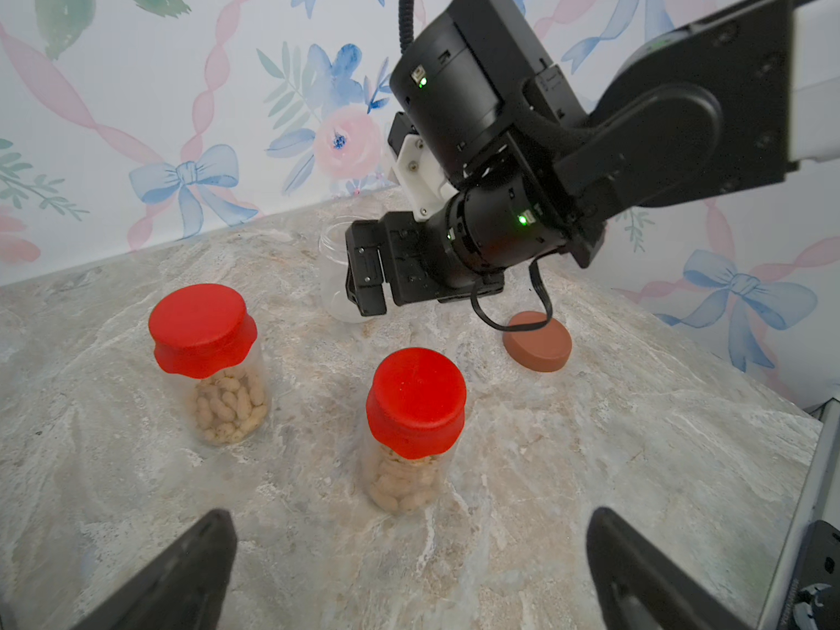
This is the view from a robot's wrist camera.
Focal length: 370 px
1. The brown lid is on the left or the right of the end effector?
Should be right.
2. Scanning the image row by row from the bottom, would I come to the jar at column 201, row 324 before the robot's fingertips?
No.
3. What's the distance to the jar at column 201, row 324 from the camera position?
The camera is 26.3 cm from the jar at column 201, row 324.
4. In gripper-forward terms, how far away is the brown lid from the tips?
Something like 31.3 cm.
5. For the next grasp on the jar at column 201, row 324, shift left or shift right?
Pretty sure it's left.
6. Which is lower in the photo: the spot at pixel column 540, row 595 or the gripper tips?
The spot at pixel column 540, row 595 is lower in the photo.
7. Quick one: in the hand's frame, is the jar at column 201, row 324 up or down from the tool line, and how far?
The gripper's vertical error to the jar at column 201, row 324, expressed in its own frame, is 3.8 cm down.
